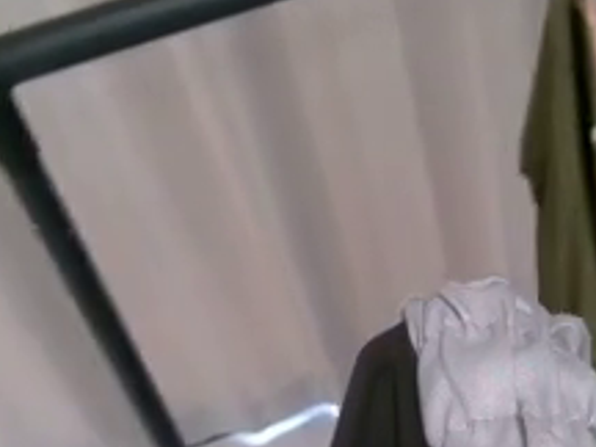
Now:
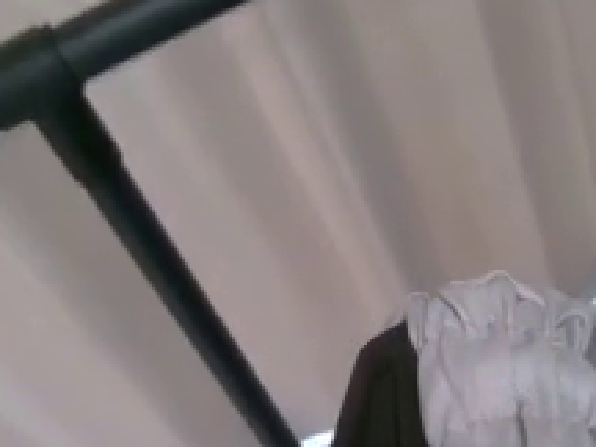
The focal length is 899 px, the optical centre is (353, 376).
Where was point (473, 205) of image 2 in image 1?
[389, 246]
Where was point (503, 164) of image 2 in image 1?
[421, 211]
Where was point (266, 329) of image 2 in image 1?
[182, 337]
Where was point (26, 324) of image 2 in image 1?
out of view
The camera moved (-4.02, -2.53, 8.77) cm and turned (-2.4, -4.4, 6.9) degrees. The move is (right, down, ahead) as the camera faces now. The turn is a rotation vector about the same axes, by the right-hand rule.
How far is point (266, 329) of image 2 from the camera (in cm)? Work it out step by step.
In image 1: (182, 337)
Lens distortion: small
Corrected for the turn = (182, 337) rotated by (2.4, 4.4, -6.9) degrees = (247, 316)
Disparity in x = 247 - 266 = -19 px
Pixels from centre = 247 - 353 = -106 px
Depth = (focal length × move right - pixels from centre × move ahead) / disparity = (899 × (-4.02) - (-106) × 8.77) / (-19) = (-3613.98 - (-929.62)) / (-19) = -2684.36 / (-19) = 141.3 cm
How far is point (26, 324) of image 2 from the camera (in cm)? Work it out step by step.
In image 1: out of view, so can't triangulate
Depth ≈ 124.6 cm
